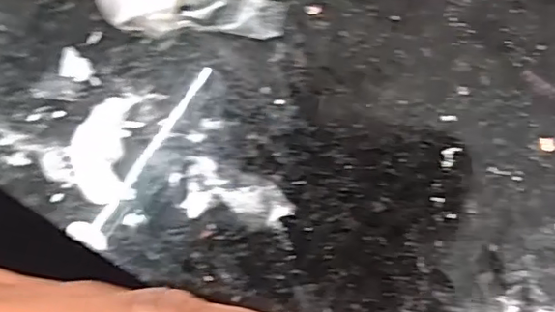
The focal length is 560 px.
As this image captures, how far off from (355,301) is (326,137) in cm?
3.3

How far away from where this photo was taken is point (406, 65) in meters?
0.116

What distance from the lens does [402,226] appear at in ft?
0.377

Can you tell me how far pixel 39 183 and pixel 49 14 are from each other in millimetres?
34

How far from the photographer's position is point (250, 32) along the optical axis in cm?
11.6

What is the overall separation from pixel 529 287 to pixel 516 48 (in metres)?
0.050

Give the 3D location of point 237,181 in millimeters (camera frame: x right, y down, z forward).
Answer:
(-8, 5, 115)

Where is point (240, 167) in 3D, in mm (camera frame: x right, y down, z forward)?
(-7, 2, 116)

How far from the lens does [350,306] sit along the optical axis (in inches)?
4.51

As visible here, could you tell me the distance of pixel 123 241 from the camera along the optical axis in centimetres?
11.5

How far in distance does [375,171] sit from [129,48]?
56mm

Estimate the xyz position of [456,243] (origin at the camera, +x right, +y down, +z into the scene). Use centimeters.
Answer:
(3.7, 1.8, 11.5)

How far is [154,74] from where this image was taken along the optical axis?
4.57 inches

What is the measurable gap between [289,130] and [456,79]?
37 millimetres

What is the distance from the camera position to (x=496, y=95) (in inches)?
4.58

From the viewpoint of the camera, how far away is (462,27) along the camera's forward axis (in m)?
0.117

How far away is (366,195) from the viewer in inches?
4.54

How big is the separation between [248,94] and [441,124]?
41 mm
